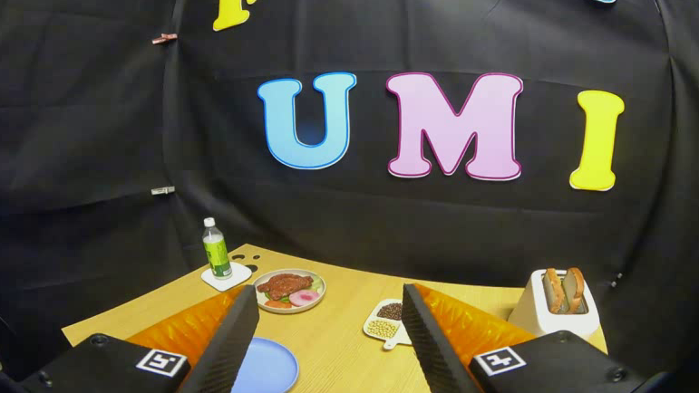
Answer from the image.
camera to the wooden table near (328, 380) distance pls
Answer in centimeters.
44.5 cm

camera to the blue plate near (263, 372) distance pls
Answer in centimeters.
44.6 cm

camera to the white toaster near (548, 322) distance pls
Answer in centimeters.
34.1 cm

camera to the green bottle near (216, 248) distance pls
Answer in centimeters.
76.1 cm

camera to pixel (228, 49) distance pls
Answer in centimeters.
90.1 cm

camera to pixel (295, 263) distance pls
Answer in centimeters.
93.7 cm

